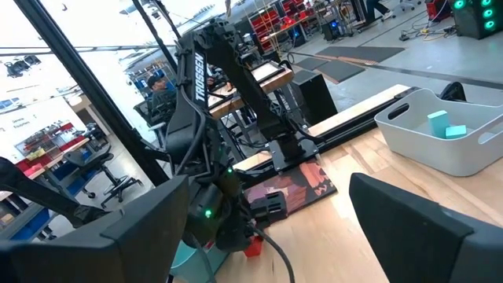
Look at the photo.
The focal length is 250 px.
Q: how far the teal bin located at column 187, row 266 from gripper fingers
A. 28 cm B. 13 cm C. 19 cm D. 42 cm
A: D
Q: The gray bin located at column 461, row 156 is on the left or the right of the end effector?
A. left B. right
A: B
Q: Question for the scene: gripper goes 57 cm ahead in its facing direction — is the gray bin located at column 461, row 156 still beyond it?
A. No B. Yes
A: A
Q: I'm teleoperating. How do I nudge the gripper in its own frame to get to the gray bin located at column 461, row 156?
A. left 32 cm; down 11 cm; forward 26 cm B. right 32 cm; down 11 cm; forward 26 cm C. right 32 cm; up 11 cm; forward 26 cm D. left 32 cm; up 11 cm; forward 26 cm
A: B
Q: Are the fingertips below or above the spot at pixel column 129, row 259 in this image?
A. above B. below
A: A
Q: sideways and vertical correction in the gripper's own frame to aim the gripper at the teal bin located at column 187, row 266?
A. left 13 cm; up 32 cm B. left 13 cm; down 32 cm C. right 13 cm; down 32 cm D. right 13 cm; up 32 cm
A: B
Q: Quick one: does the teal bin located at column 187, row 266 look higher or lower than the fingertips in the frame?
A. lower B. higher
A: A
